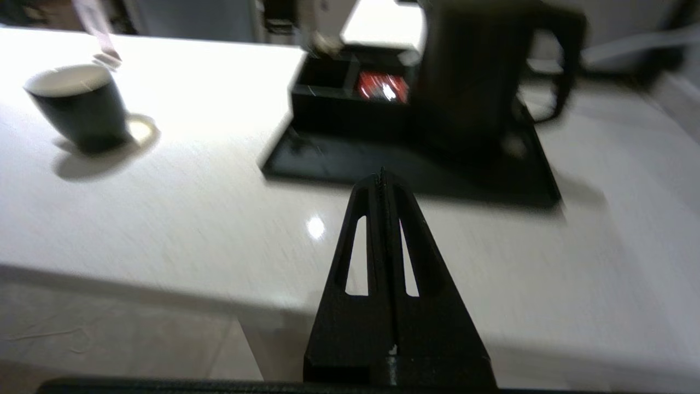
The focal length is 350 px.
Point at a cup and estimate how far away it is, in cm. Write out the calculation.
Pixel: (79, 107)
Edges: (62, 66), (96, 153)
Size in the image = sqrt((96 - 62)^2 + (153 - 66)^2) = 93 px
Physical size ≈ 11.1 cm
Distance = focal length * physical size / size in the image = 350 * 11.1 / 93 = 41.8 cm
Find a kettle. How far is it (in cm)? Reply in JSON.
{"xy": [476, 70], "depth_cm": 36.6}
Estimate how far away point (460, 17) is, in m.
0.337
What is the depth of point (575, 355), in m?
0.282
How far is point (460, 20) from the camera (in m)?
0.339
